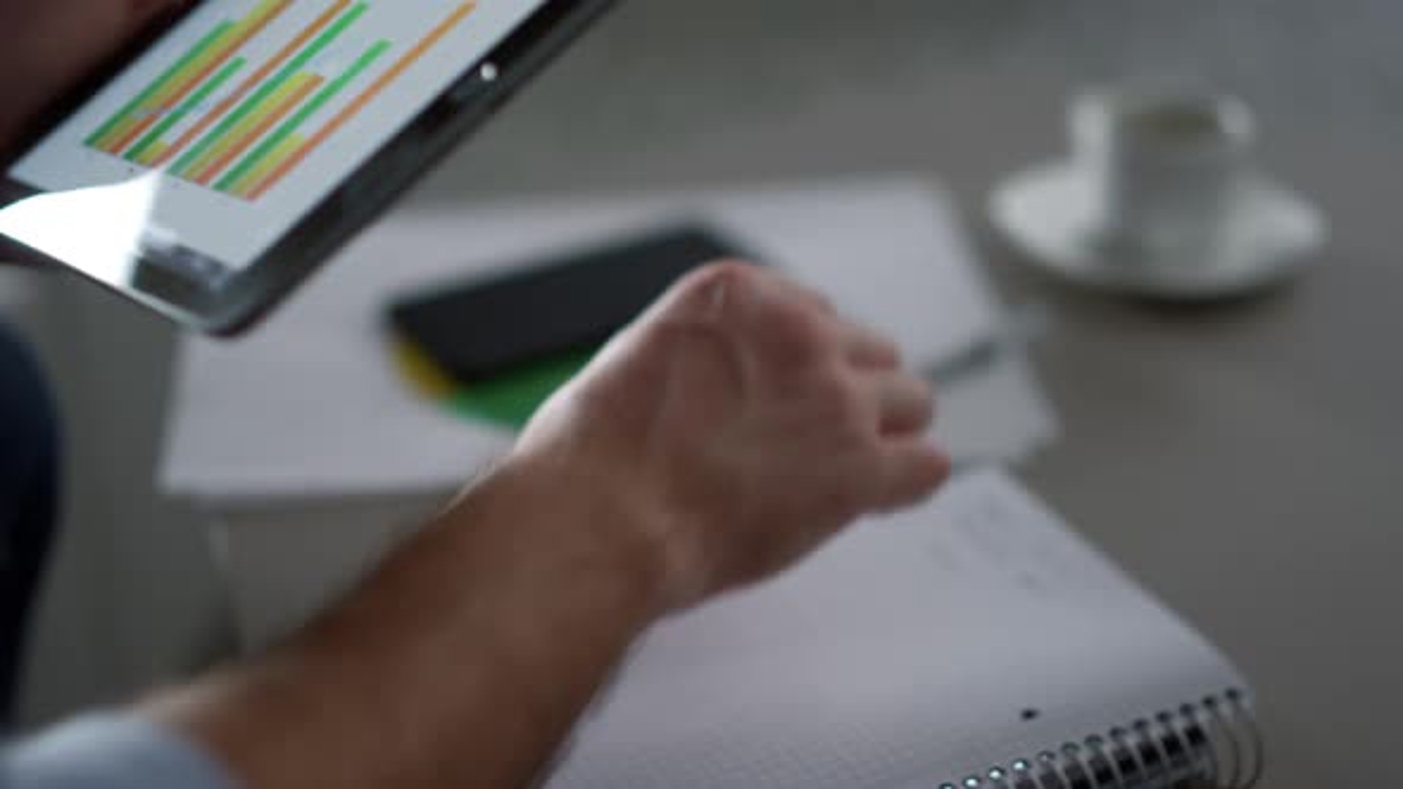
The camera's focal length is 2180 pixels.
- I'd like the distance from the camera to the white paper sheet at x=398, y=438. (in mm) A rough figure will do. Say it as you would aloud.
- seven hundred ninety-eight millimetres
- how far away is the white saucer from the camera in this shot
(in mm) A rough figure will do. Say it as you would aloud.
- eight hundred seventy-five millimetres
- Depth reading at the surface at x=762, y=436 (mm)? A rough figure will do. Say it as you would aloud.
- six hundred forty-four millimetres
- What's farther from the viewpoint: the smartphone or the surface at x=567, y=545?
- the smartphone
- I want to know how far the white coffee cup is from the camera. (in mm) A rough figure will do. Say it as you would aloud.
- eight hundred seventy-two millimetres
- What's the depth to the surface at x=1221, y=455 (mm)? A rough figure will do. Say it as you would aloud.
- seven hundred seventy-nine millimetres
